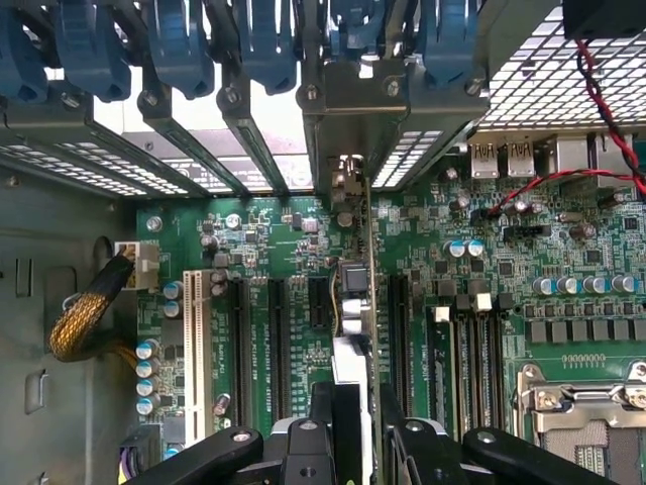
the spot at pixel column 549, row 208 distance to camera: 20.8 centimeters
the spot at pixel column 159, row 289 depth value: 20.7 centimeters
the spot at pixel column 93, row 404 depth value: 18.0 centimeters
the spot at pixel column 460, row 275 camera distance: 20.7 centimeters
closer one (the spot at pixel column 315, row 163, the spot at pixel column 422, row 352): the spot at pixel column 315, row 163
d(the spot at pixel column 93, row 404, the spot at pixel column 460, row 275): 18.8 centimeters
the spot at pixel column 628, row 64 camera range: 11.9 centimeters
